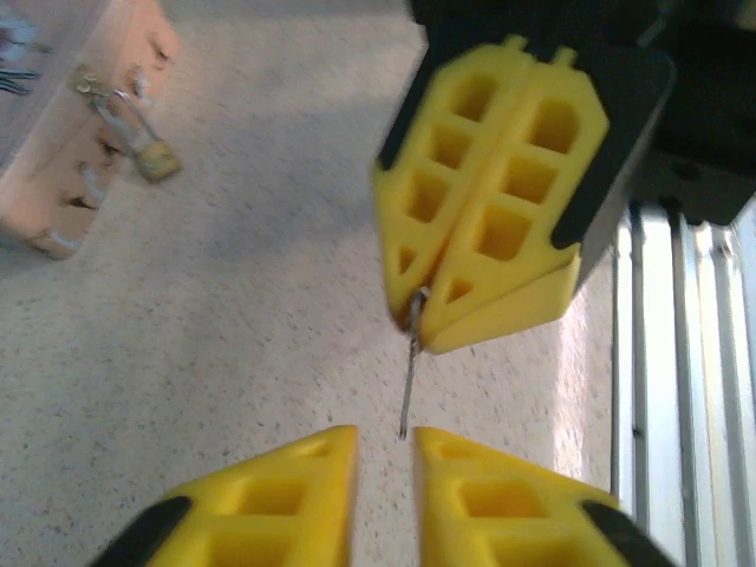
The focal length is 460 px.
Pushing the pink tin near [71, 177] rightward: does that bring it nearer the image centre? yes
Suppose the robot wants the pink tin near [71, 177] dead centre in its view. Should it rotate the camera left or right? left
